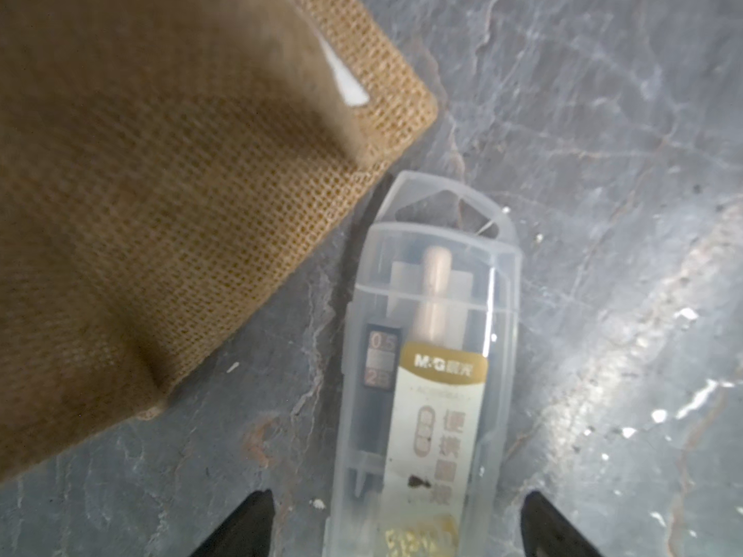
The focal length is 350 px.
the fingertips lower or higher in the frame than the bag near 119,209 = lower
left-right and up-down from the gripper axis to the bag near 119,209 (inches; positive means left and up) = [2, 3]
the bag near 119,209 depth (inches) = 3
